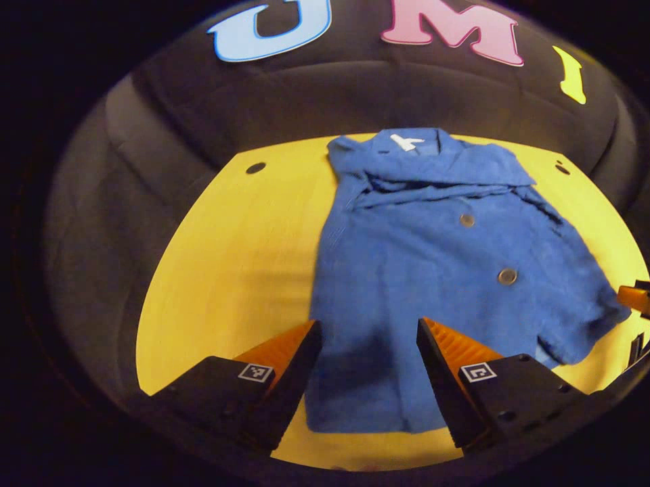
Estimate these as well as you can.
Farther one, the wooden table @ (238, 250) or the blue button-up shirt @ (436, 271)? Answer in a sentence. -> Measured from the camera, the farther of the wooden table @ (238, 250) and the blue button-up shirt @ (436, 271) is the wooden table.
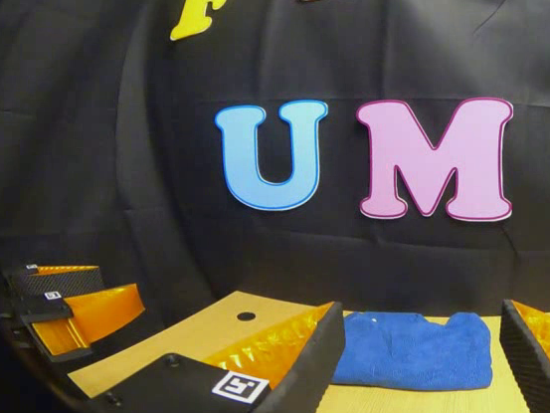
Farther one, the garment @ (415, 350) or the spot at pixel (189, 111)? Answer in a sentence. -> Measured from the camera, the farther of the garment @ (415, 350) and the spot at pixel (189, 111) is the spot at pixel (189, 111).
